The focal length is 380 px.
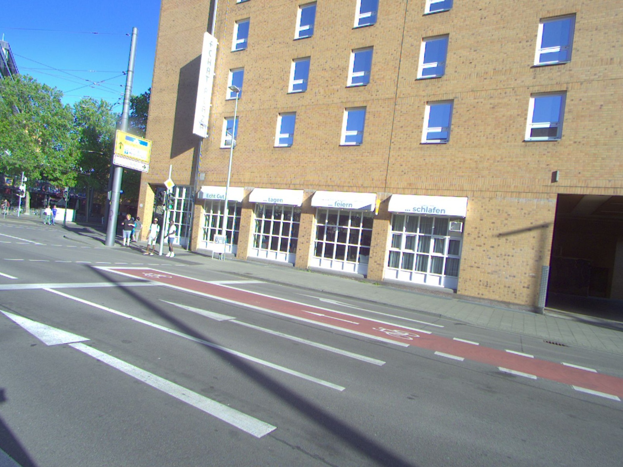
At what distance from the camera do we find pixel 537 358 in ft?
25.3

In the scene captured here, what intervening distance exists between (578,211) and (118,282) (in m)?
19.5

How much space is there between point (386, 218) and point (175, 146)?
14.8 metres

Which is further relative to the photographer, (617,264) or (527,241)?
(617,264)

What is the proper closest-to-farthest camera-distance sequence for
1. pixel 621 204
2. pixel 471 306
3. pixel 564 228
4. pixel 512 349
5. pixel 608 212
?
pixel 512 349 < pixel 471 306 < pixel 621 204 < pixel 608 212 < pixel 564 228

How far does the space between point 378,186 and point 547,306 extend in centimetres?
850

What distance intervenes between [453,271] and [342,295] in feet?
19.3

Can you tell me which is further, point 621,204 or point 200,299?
point 621,204

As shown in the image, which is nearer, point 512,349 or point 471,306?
point 512,349

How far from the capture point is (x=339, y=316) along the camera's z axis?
9.27 meters

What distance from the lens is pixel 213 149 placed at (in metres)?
22.8

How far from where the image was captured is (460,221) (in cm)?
1616

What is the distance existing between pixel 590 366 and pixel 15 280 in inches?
464

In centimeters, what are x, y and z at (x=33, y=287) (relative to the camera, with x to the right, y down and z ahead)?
(-558, 103, 744)

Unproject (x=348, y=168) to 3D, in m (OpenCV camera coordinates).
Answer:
(1.75, -2.97, 18.52)

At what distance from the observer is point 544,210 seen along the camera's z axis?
577 inches

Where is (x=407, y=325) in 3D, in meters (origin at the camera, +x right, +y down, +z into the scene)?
(2.33, 2.15, 9.42)

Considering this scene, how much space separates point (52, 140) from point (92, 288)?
6203 centimetres

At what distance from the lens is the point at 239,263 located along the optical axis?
1944 cm

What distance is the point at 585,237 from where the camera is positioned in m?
27.7

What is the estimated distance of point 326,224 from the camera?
22.0 meters

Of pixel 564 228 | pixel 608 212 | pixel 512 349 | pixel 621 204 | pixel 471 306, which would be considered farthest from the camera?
pixel 564 228

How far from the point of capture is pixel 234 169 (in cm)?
2187
